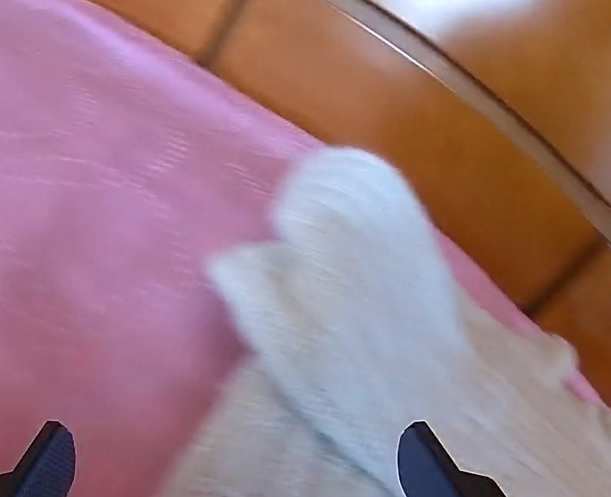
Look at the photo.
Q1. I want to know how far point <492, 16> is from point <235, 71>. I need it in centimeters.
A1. 24.5 centimeters

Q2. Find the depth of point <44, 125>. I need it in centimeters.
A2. 22.0 centimeters

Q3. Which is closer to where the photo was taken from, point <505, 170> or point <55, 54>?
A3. Point <55, 54>

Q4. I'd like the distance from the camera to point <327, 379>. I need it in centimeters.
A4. 17.6 centimeters

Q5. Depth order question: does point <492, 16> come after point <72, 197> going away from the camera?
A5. Yes

